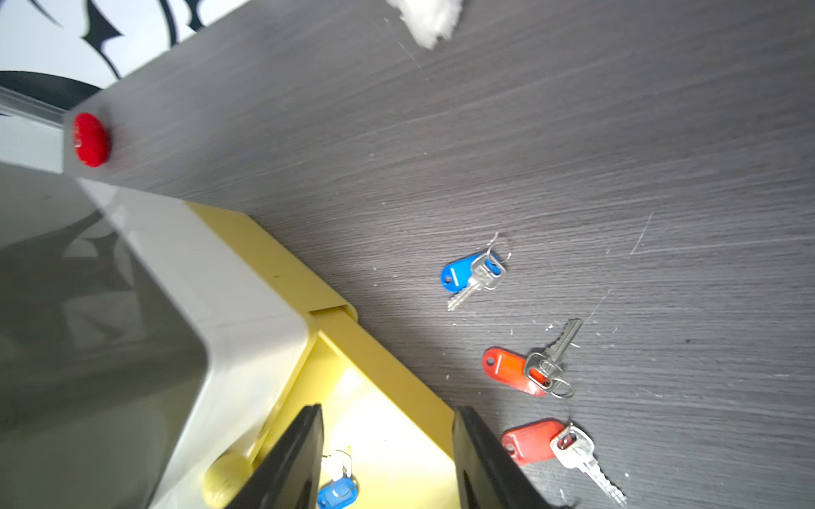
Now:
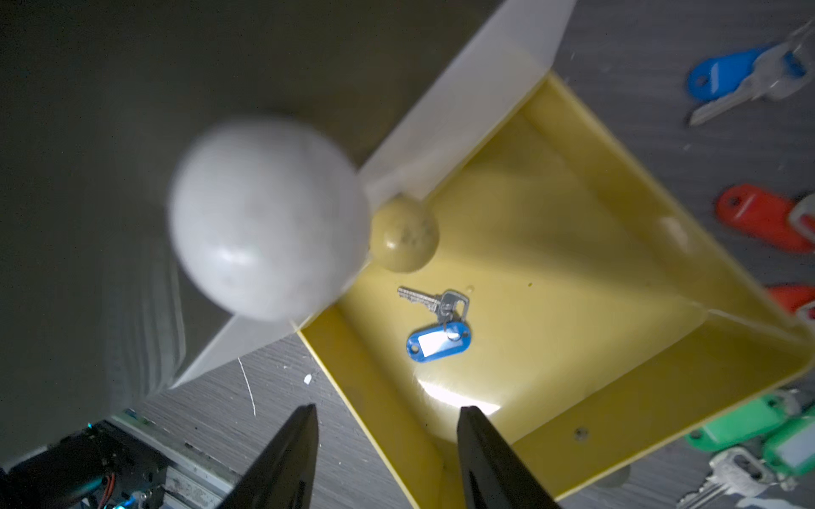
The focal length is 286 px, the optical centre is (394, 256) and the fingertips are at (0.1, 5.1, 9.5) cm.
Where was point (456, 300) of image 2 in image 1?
[342, 458]
